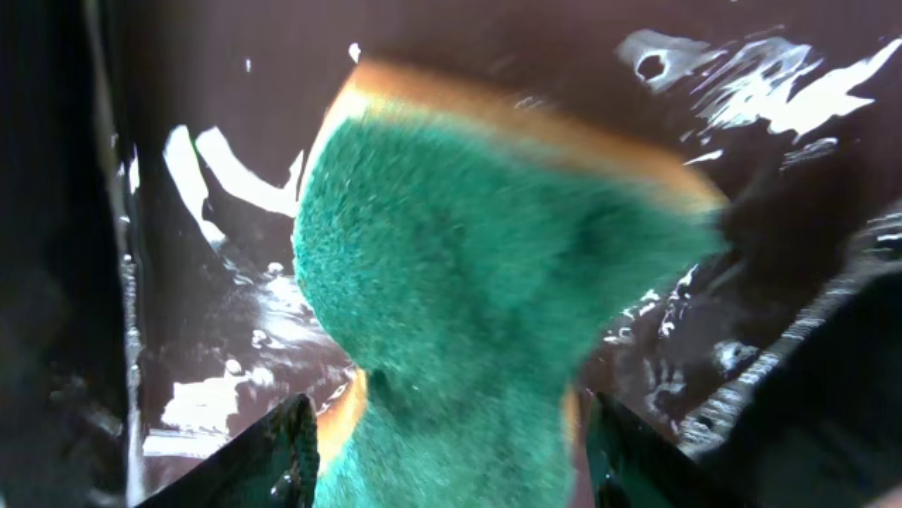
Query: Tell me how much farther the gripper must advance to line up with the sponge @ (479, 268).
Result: 0.6 cm
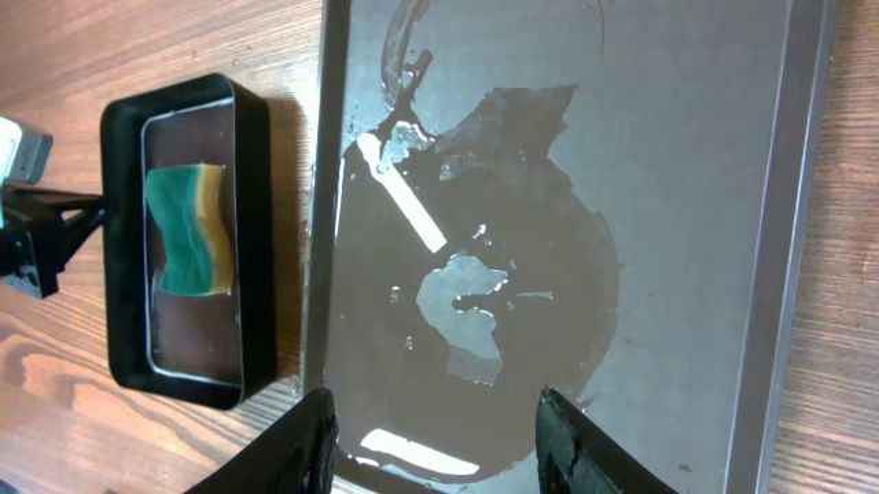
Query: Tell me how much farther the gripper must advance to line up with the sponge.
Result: 27.8 cm
